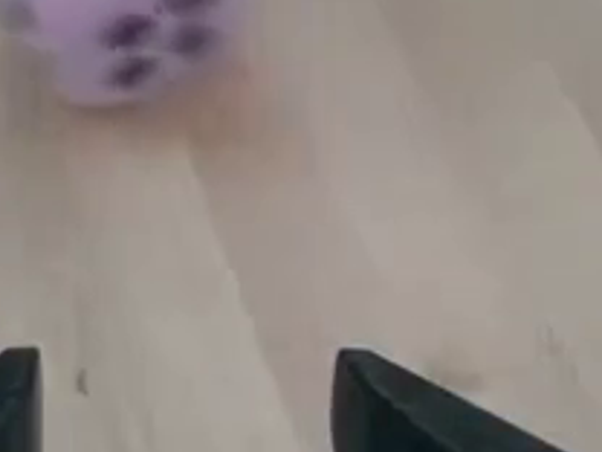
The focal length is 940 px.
Measured from the camera, point (x=287, y=157) is thirty-six centimetres away.
A string stretched from point (x=536, y=7) to point (x=47, y=383) would measure twenty-four centimetres.
Measured from the camera, point (x=169, y=302) is thirty-four centimetres away.
Relative to the camera, point (x=166, y=279) sits at a depth of thirty-four centimetres.
